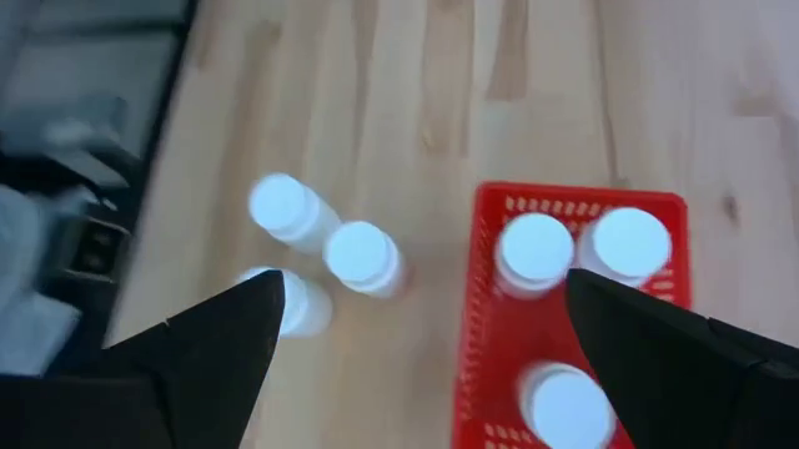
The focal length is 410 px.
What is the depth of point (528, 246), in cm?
21.1
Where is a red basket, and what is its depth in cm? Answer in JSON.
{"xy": [517, 332], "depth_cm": 26.4}
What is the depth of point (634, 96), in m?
0.30
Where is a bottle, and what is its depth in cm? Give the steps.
Pixel: (290, 211)
Endpoints: (275, 237), (308, 188)
Size in the image = √((308 - 275)² + (237 - 188)²) = 59 px
Real size ≈ 3.7 cm
Depth = focal length × real size / size in the image = 410 × 3.7 / 59 = 25.7 cm
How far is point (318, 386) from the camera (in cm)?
28.0
